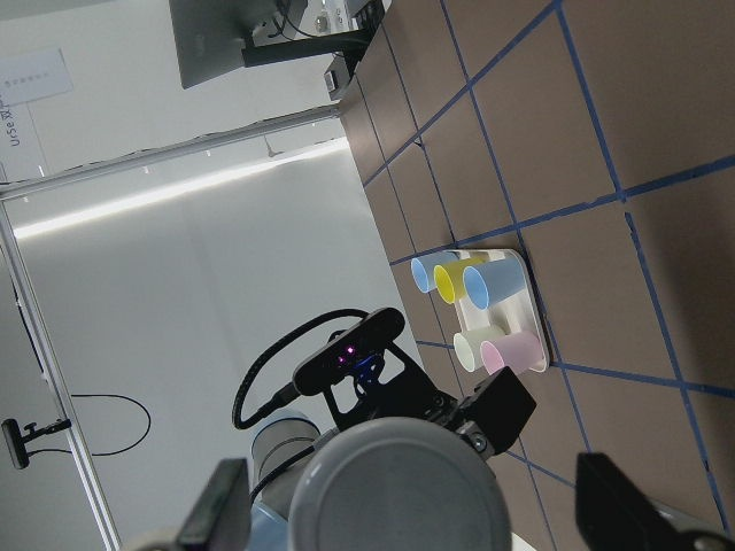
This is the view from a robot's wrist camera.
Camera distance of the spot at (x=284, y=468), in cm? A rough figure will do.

46

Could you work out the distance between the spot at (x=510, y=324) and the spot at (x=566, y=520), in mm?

407

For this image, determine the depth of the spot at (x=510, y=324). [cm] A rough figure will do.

97

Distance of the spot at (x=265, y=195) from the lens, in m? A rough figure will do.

2.31

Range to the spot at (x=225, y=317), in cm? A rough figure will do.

226

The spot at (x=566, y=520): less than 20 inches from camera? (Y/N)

N.

